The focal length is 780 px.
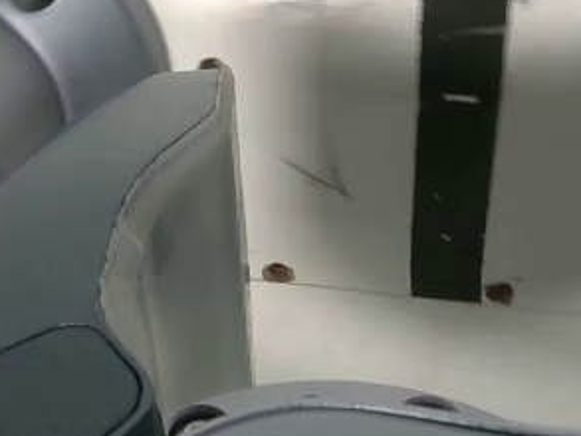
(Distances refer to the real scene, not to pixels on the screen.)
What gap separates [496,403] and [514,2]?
138 mm

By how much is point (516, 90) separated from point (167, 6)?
8.8 centimetres

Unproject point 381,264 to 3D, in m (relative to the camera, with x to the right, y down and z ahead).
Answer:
(0.026, 0.013, 0.231)

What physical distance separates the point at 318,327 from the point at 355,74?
93 mm

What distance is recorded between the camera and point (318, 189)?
21.8 centimetres

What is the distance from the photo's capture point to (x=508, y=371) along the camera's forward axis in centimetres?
25.0

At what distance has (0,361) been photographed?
71mm

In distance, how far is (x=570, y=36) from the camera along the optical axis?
17.8cm

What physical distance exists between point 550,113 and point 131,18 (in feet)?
0.34

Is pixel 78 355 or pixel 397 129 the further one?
pixel 397 129

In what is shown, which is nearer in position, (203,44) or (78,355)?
(78,355)

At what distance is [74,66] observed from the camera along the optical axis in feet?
0.61

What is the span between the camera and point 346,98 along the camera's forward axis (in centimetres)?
19.8

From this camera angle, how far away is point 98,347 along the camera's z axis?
7.2 cm

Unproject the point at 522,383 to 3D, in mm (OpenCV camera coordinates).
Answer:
(71, 51, 252)

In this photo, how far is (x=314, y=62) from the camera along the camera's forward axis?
193 millimetres

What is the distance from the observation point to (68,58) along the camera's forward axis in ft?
0.60

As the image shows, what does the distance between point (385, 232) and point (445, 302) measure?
31 mm

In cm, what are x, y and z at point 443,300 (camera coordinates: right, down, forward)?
(4.5, 2.4, 23.6)
